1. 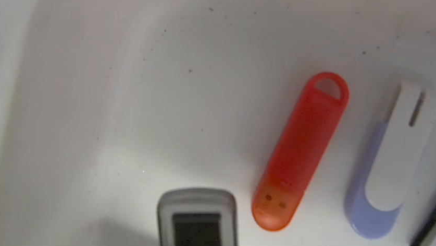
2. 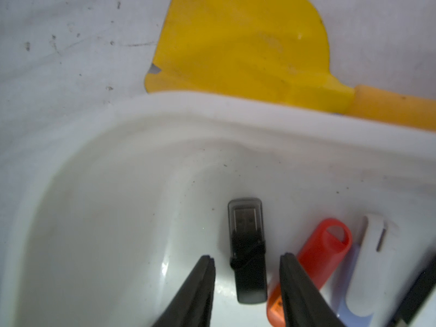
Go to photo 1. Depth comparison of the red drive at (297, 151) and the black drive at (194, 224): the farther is the red drive.
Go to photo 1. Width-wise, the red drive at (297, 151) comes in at 1.8 centimetres.
